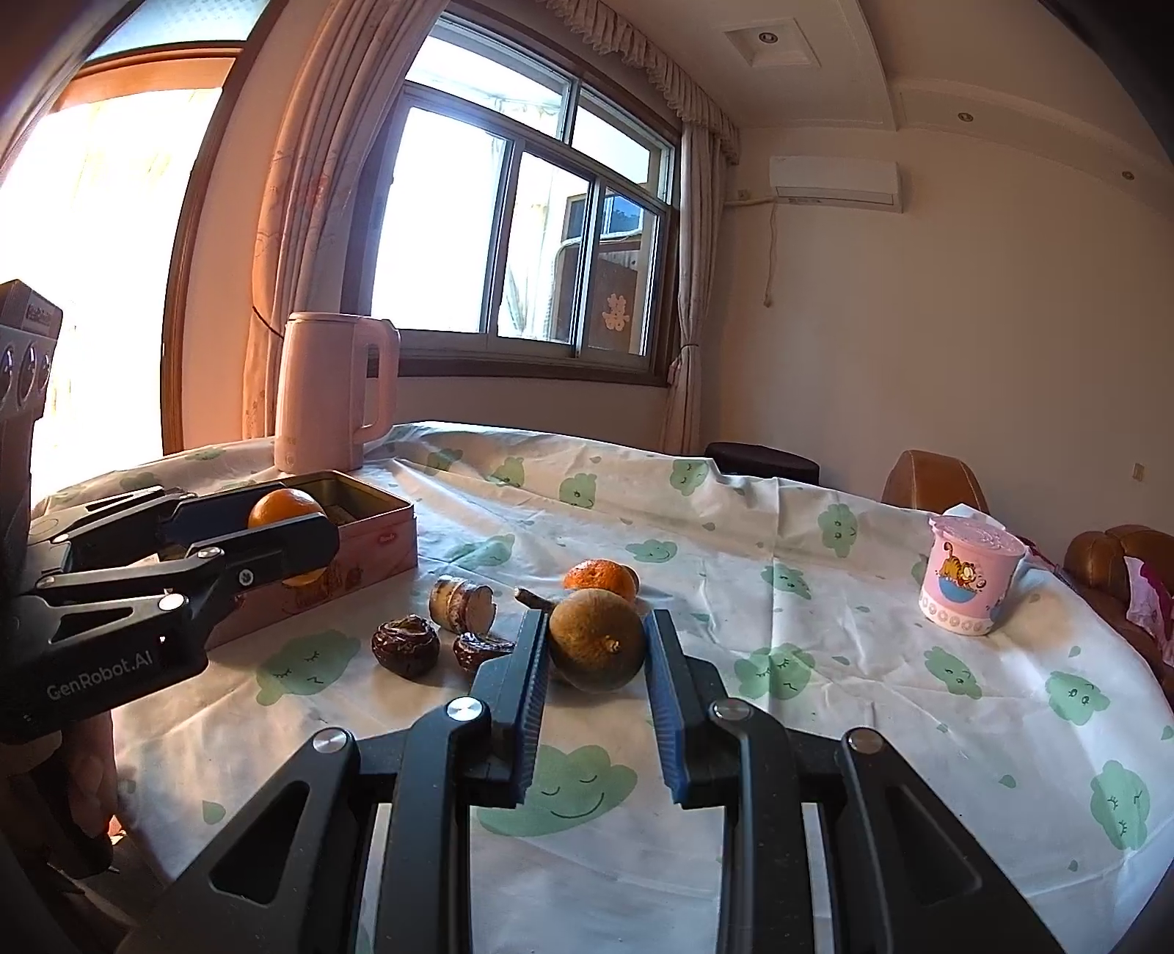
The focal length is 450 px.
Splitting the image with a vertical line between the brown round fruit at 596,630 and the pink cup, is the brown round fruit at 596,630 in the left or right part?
left

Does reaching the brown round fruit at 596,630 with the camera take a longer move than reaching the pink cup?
no

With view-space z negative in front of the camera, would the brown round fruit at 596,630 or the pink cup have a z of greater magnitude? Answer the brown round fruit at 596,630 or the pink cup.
the pink cup

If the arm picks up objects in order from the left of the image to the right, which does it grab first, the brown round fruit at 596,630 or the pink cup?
the brown round fruit

